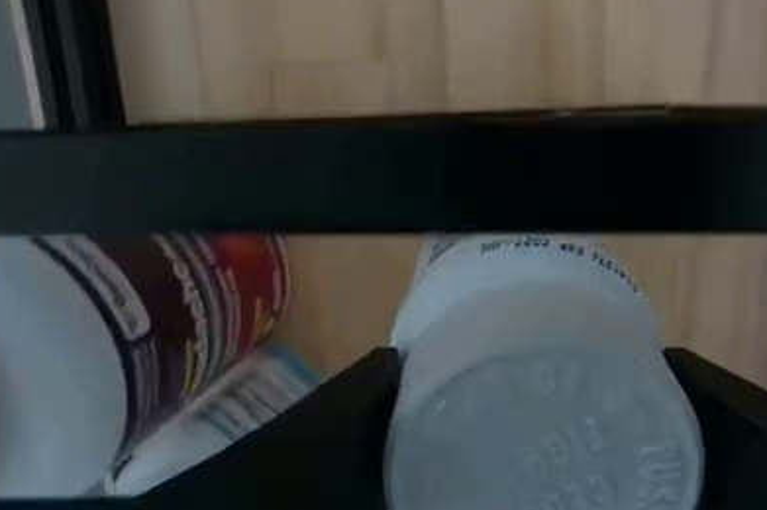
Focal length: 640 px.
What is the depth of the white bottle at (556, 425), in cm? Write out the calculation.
True size ≈ 3.9 cm
Opposite edges: (393, 425), (697, 425)
Apparent size = 697 - 393 = 304 px
Depth = focal length * true size / apparent size = 640 * 3.9 / 304 = 8.2 cm
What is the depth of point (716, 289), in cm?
23.8
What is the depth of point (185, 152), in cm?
6.1
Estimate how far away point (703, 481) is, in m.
0.087
